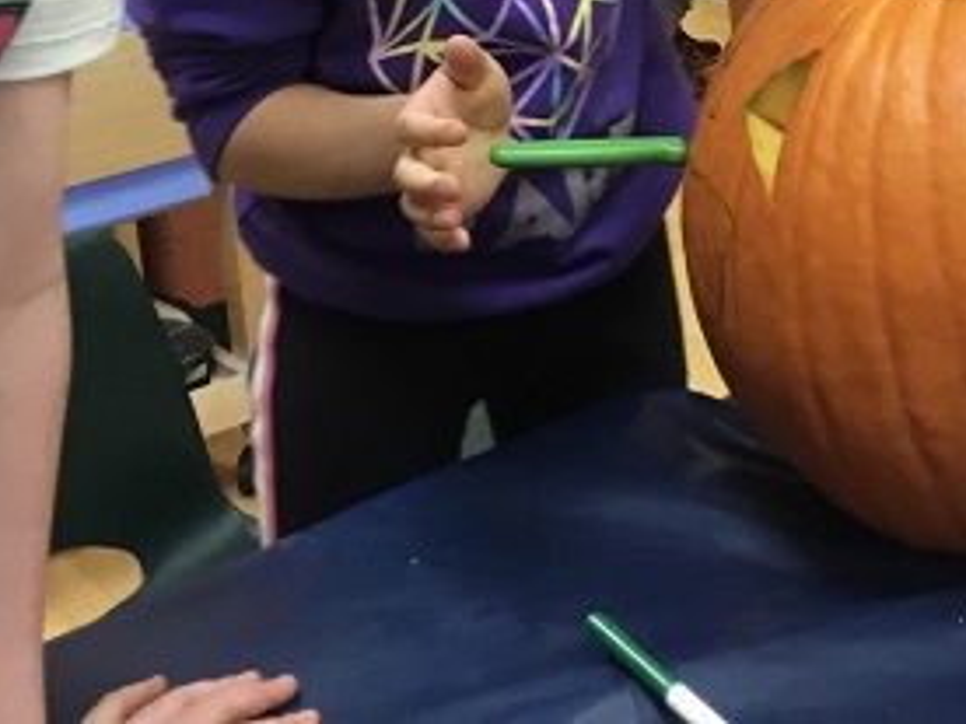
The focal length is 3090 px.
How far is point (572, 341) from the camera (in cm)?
203.5
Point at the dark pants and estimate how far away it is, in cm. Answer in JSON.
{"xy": [435, 379], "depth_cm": 199.9}
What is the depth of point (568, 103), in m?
1.914
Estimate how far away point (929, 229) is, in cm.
163.0
